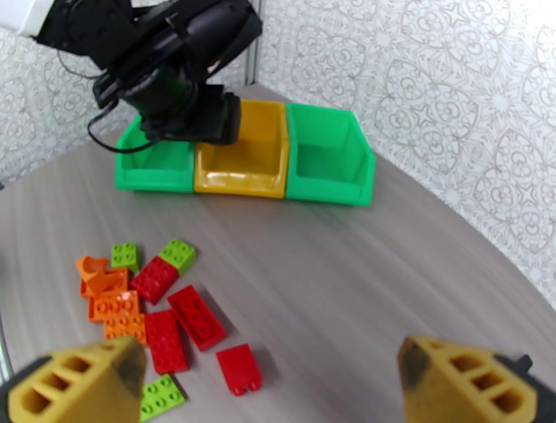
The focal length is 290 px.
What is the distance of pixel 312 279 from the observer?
33.7 cm

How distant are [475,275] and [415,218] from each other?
0.456ft

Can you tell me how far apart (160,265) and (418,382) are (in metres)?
0.29

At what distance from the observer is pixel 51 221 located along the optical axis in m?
0.34

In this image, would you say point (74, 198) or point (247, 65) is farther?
point (247, 65)

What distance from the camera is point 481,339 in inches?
11.12

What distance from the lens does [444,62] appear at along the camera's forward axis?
14.57 inches

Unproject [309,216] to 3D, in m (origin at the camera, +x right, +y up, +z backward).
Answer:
(0.047, -0.003, -0.406)

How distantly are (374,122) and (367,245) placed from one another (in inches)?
11.55

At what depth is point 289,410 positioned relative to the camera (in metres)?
0.23

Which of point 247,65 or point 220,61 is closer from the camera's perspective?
point 220,61

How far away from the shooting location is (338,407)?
9.14 inches

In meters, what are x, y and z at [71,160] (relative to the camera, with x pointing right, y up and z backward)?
(-0.389, 0.102, -0.440)

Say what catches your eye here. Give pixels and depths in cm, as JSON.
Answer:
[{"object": "flat red brick", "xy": [238, 369], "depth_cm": 22.9}]

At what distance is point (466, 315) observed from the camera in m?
0.31

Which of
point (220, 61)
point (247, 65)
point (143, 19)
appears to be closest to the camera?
point (143, 19)

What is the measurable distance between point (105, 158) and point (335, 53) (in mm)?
501

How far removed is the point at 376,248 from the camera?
1.242ft
